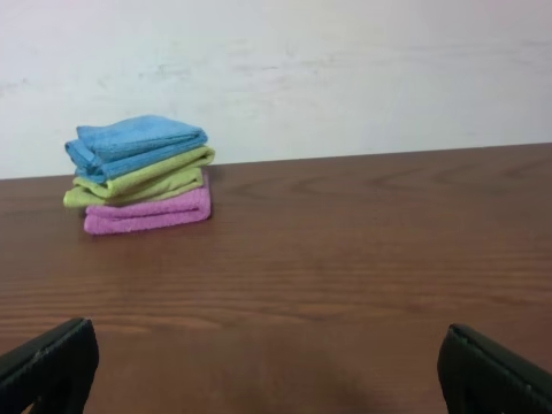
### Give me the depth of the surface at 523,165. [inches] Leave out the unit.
22.6

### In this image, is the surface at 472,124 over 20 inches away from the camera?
yes

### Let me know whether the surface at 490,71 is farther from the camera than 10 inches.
yes

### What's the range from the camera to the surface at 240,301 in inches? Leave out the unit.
13.7

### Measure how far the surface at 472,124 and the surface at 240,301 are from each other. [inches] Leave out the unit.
20.6

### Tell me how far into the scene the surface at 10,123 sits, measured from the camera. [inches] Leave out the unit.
24.6

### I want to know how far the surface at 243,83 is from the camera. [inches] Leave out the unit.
24.0

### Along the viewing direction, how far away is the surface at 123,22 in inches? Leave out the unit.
22.4

